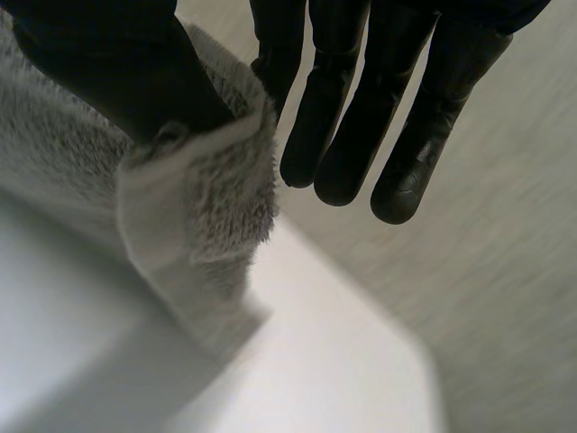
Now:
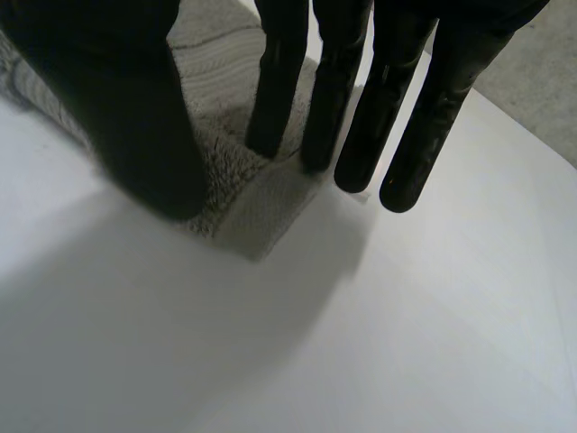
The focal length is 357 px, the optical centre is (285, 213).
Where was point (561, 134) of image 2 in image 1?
[411, 323]
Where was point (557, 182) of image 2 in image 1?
[403, 376]
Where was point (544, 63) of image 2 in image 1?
[394, 269]
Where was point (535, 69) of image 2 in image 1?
[388, 271]
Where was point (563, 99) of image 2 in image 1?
[409, 297]
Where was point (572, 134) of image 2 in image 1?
[418, 324]
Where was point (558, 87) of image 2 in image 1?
[405, 287]
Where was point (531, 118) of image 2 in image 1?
[389, 308]
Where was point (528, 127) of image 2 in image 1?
[388, 315]
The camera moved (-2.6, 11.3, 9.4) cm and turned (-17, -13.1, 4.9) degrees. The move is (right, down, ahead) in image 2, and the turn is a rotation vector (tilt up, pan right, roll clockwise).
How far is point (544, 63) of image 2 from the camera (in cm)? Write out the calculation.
Match in image 1: (394, 269)
Lens distortion: small
With the camera's turn undone = (394, 269) rotated by (17, 13.1, -4.9) degrees = (493, 148)
Parallax in y = 148 − 63 = 85 px
Pixels from centre = 148 − 213 = -65 px
Depth = (focal length × move down − pixels from centre × move ahead) / parallax = (357 × 11.3 − (-65) × 9.4) / 85 = (4034.1 − (-611)) / 85 = 4645.1 / 85 = 54.6 cm
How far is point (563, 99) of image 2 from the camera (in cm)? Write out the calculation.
Match in image 1: (409, 297)
Lens distortion: small
With the camera's turn undone = (409, 297) rotated by (17, 13.1, -4.9) degrees = (509, 177)
Parallax in y = 177 − 99 = 78 px
Pixels from centre = 177 − 213 = -36 px
Depth = (focal length × move down − pixels from centre × move ahead) / parallax = (357 × 11.3 − (-36) × 9.4) / 78 = (4034.1 − (-338.4)) / 78 = 4372.5 / 78 = 56.1 cm
